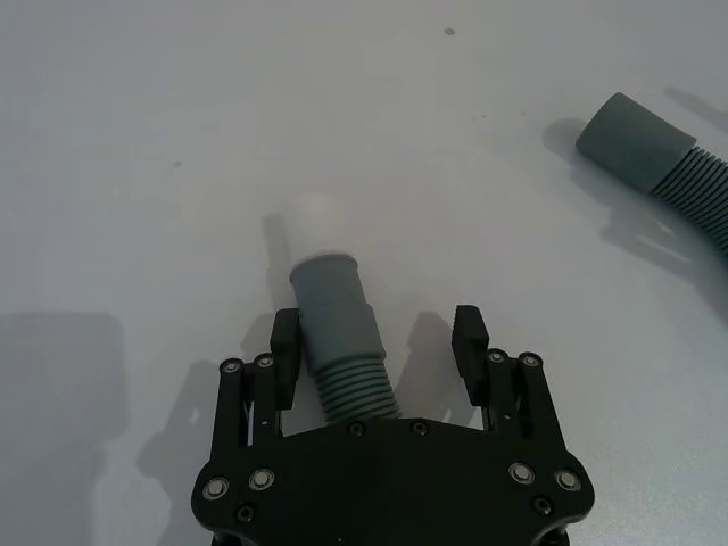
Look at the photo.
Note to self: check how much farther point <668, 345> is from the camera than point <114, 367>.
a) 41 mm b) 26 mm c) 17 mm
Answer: a) 41 mm
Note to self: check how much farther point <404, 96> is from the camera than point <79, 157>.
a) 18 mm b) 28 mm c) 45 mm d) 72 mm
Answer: c) 45 mm
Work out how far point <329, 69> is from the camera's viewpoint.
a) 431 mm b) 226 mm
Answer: b) 226 mm
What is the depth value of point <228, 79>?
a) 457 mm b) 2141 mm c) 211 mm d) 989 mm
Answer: c) 211 mm
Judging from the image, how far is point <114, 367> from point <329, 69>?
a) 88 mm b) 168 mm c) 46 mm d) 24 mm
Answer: b) 168 mm
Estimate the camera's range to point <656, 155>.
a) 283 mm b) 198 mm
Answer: b) 198 mm
